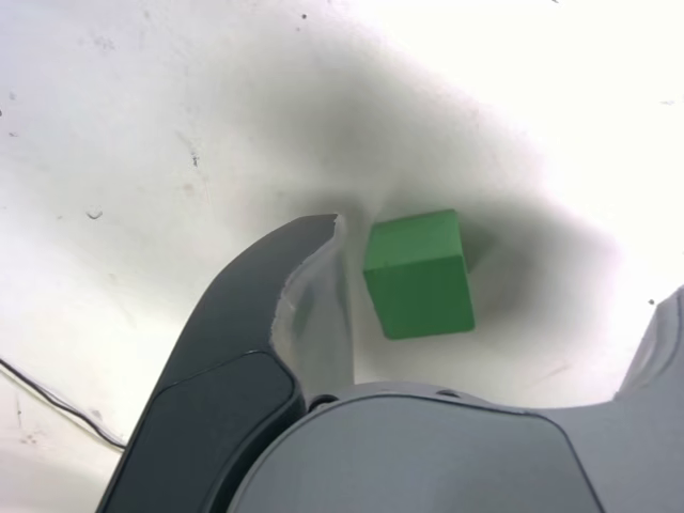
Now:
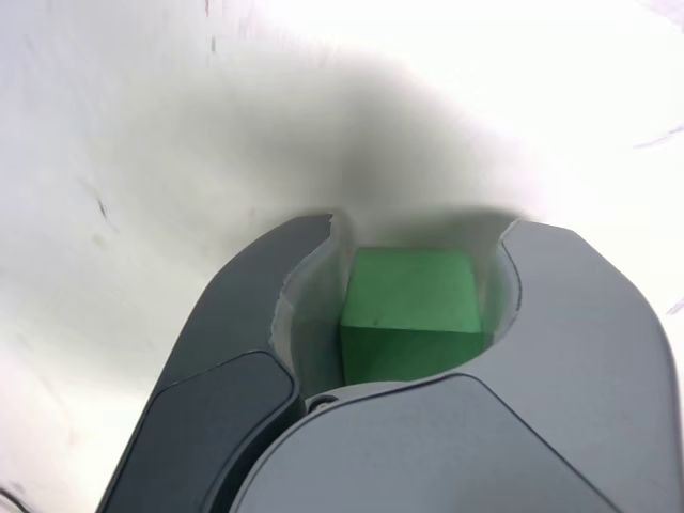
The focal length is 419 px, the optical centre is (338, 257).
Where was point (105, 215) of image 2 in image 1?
[196, 166]
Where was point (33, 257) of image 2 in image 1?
[130, 203]
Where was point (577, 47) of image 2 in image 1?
[618, 17]
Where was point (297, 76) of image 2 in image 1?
[374, 43]
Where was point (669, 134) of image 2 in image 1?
out of view
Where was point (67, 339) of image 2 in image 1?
[152, 278]
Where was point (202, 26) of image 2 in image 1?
[296, 0]
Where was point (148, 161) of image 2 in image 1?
[238, 118]
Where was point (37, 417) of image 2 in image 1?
[118, 349]
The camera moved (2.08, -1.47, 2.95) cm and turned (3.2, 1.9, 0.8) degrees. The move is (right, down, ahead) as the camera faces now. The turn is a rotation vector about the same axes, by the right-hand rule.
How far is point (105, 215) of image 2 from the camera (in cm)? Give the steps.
In image 1: (196, 166)
Lens distortion: small
Without the rotation = (196, 166) rotated by (-3.2, -1.9, -0.8) degrees = (181, 191)
Shift in x = 181 - 105 = 76 px
Pixels from centre = 181 - 338 = -157 px
Depth = (focal length × move right - pixels from centre × move ahead) / shift = (419 × 2.08 - (-157) × 2.95) / 76 = (871.52 - (-463.15)) / 76 = 1334.67 / 76 = 17.6 cm
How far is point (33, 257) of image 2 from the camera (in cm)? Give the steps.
In image 1: (130, 203)
Lens distortion: small
Without the rotation = (130, 203) rotated by (-3.2, -1.9, -0.8) degrees = (113, 229)
Shift in x = 113 - 33 = 80 px
Pixels from centre = 113 - 338 = -225 px
Depth = (focal length × move right - pixels from centre × move ahead) / shift = (419 × 2.08 - (-225) × 2.95) / 80 = (871.52 - (-663.75)) / 80 = 1535.27 / 80 = 19.2 cm
